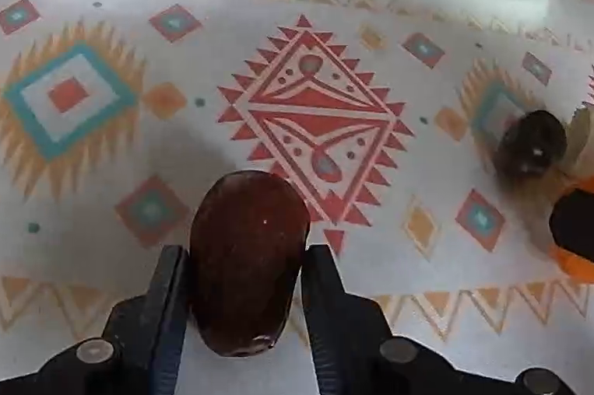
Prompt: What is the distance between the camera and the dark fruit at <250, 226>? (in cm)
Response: 10.9 cm

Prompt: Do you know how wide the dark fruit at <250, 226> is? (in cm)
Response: 2.6 cm

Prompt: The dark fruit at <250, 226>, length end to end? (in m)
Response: 0.047 m

